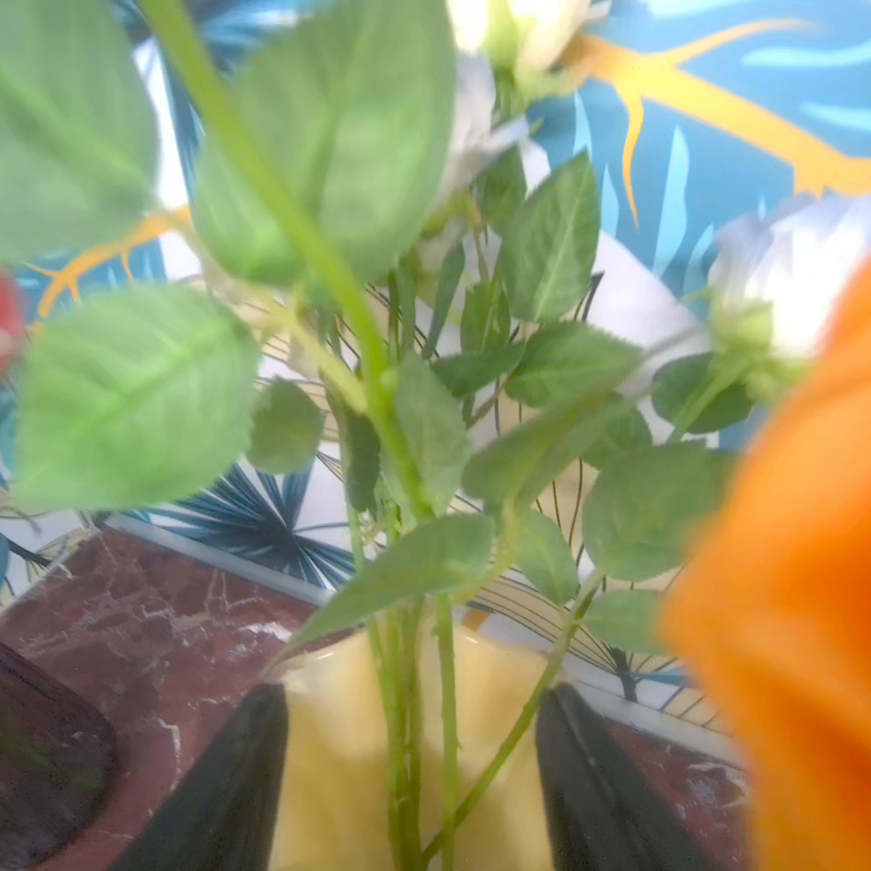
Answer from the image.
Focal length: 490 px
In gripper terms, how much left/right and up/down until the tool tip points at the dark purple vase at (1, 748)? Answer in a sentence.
In its own frame, the gripper should go toward the dark purple vase at (1, 748) by 266mm left and 228mm down.
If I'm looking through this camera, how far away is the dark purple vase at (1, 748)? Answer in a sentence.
The depth of the dark purple vase at (1, 748) is 318mm.
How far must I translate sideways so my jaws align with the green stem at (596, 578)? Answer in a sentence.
The lateral move that lines the hand up with the green stem at (596, 578) is 75mm right.
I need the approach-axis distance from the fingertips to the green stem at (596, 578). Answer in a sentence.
The fingertips would draw even with the green stem at (596, 578) after a forward move of 90mm.
